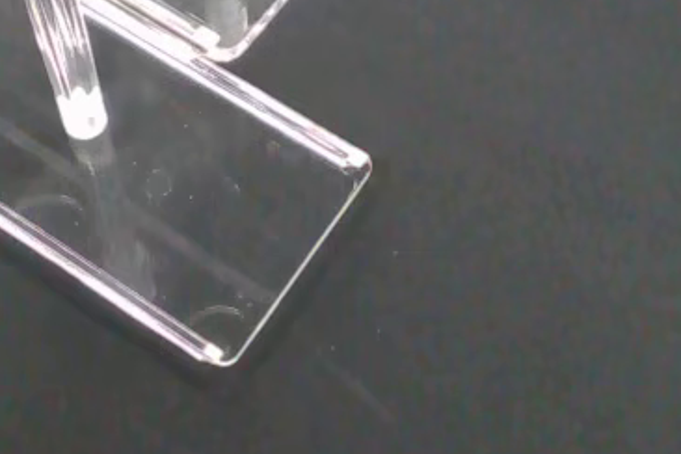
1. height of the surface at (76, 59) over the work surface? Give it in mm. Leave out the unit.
53
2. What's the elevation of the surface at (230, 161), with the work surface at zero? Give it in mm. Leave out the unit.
0
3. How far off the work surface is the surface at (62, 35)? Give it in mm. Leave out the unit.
68
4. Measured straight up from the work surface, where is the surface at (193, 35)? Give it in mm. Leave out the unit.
184
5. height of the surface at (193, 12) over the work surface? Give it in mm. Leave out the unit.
185
